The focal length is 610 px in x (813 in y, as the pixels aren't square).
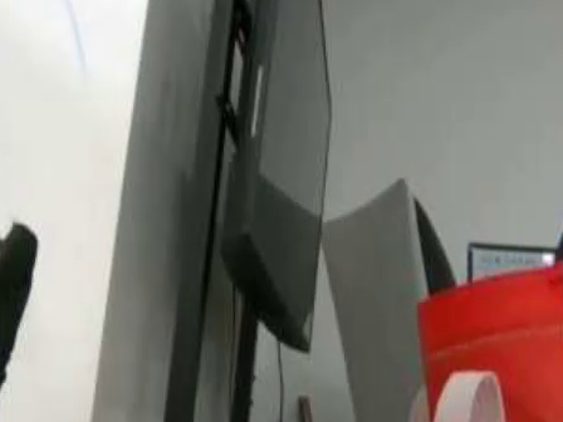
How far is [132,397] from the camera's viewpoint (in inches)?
39.34

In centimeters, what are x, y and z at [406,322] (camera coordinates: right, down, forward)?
(34.2, 23.2, 169.1)

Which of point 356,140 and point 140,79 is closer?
point 140,79

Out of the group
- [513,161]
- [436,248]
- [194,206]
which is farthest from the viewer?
[513,161]

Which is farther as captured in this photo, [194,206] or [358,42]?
[358,42]

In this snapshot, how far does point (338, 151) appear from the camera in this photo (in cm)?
311.9

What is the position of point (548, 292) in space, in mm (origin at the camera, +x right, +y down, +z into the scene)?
(137, 32, 317)

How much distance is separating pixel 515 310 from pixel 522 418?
43mm

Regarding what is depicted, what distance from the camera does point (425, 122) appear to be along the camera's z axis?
120.00 inches

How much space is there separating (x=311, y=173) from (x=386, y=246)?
0.41 meters

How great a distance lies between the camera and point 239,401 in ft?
4.76

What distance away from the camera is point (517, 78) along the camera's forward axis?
9.858 feet

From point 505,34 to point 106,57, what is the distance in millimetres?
2544

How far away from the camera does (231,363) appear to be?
1435mm

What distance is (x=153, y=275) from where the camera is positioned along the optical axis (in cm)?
105.7

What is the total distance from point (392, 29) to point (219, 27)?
7.486ft

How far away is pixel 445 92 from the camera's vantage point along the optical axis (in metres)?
3.07

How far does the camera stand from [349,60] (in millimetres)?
3218

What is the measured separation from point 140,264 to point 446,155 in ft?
7.37

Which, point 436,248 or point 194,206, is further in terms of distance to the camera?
point 436,248

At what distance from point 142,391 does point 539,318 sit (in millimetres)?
827

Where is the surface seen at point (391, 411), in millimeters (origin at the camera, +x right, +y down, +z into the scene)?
(332, 460, 1852)

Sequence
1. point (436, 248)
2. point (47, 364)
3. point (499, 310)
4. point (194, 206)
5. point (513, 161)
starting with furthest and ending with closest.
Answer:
point (513, 161)
point (436, 248)
point (194, 206)
point (47, 364)
point (499, 310)
